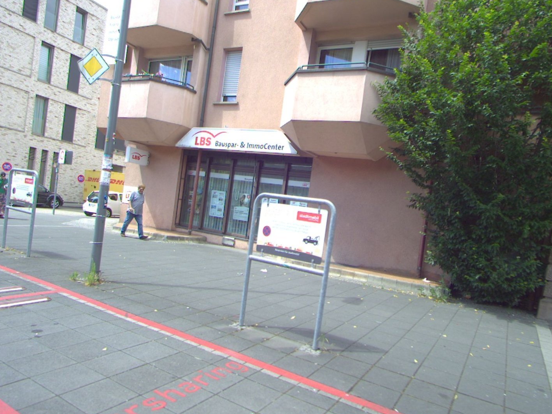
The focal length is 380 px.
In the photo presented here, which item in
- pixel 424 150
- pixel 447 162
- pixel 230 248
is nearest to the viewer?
pixel 447 162

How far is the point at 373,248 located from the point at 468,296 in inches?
102

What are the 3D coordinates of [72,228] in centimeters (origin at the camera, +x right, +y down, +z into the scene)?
(-663, 70, 1275)

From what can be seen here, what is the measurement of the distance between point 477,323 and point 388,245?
12.4ft

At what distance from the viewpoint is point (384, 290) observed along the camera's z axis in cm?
801

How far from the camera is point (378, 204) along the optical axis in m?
9.94

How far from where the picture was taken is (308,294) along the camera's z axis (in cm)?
693

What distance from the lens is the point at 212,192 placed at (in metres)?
13.2

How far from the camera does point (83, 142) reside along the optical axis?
29.3 m

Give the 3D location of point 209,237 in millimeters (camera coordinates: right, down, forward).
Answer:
(-2184, 974, 12809)

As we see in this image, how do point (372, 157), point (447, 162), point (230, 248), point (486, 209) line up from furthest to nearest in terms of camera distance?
point (230, 248) → point (372, 157) → point (447, 162) → point (486, 209)

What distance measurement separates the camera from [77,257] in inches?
314

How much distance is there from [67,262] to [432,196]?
24.1 feet

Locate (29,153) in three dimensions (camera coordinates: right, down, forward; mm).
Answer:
(-16294, -3365, 26179)

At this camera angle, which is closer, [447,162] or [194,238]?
[447,162]

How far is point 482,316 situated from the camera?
6.59m

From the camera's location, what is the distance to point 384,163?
990cm

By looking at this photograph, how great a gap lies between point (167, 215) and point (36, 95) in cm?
1883

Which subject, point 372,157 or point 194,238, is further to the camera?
point 194,238

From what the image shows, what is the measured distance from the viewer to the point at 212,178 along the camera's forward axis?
1354 cm

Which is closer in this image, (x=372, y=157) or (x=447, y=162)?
(x=447, y=162)

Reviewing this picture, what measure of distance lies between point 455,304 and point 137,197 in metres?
9.20

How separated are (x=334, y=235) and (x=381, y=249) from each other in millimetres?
6027
